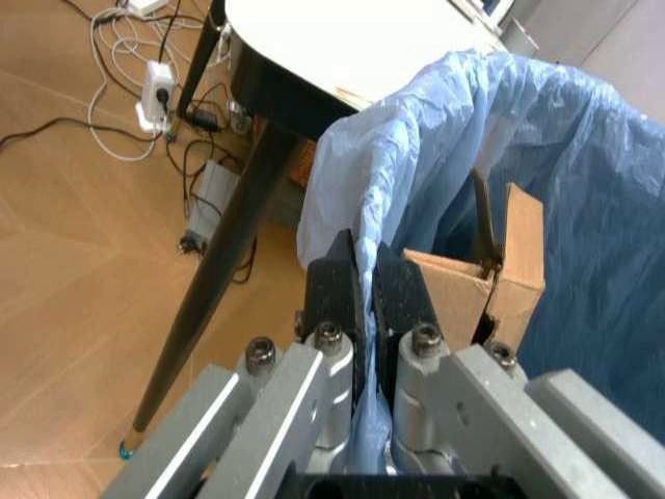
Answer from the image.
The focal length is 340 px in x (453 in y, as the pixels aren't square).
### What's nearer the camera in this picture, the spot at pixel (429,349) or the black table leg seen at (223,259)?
the spot at pixel (429,349)

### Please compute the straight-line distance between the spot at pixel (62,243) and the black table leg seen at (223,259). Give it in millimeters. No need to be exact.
644mm

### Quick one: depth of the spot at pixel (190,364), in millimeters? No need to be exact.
862mm

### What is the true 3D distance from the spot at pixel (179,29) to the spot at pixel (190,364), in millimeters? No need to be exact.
1081mm

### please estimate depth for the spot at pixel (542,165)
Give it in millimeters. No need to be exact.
218mm

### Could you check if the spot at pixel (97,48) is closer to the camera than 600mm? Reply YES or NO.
NO

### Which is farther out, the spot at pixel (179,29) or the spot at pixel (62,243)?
the spot at pixel (179,29)

